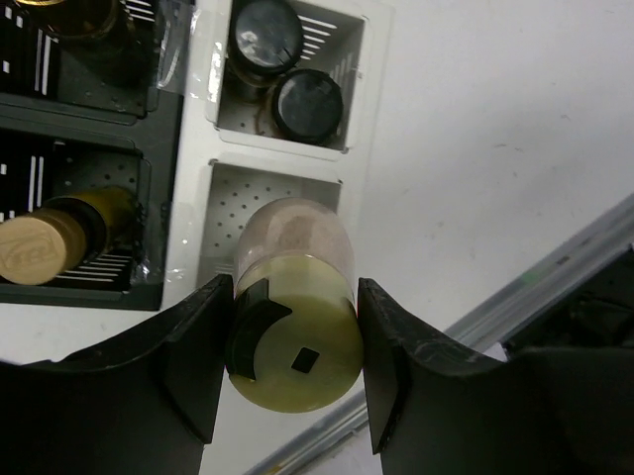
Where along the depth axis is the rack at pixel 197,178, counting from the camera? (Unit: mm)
Looks like 208 mm.
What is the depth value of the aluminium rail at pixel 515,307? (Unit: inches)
17.4 in or so.
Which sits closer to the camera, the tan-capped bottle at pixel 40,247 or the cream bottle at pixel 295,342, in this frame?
The cream bottle is in front.
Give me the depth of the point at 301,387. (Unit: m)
It's roughly 0.127 m from the lens.
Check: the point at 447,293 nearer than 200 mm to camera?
No
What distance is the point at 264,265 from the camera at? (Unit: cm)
It's 14.4 cm away.
